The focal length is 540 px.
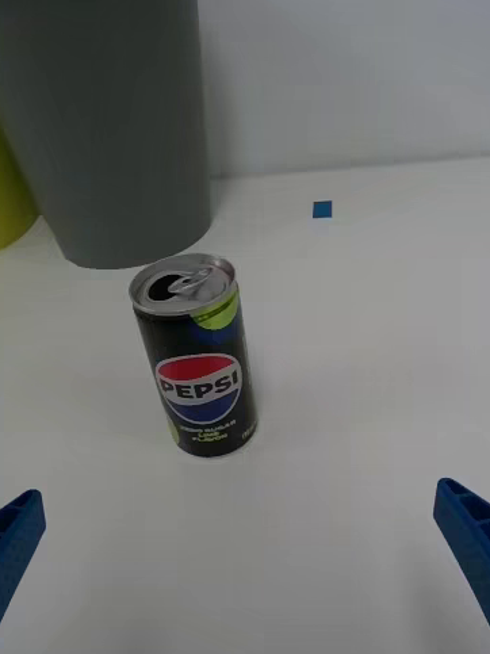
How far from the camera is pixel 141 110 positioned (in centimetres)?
40.7

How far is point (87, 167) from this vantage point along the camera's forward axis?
0.422 metres

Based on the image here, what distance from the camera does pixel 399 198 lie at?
1.753 ft

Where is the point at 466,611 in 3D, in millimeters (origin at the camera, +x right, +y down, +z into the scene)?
(91, 118, 214)

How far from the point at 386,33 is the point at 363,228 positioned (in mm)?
203

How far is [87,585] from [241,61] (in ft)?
1.659

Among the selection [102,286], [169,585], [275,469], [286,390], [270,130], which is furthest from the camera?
[270,130]

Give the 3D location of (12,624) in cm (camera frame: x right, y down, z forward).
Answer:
(-10.4, 13.4, 23.0)

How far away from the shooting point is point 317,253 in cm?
46.6

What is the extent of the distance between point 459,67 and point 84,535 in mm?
550

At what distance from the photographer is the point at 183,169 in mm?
462

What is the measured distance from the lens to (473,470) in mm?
269

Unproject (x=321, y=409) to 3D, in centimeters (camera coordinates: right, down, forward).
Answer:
(4.5, 4.9, 31.6)

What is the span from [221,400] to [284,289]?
17.3cm

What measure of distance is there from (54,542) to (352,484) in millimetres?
154

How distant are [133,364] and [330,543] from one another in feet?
0.614

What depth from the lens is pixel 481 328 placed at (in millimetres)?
360

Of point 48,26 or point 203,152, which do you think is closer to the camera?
point 48,26

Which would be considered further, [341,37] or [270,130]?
[270,130]

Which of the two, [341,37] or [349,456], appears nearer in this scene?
[349,456]

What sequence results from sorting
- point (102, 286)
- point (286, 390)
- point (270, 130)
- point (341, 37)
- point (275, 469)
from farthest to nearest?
point (270, 130) → point (341, 37) → point (102, 286) → point (286, 390) → point (275, 469)

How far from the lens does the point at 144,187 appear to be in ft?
1.460

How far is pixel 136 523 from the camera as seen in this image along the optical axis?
266 millimetres
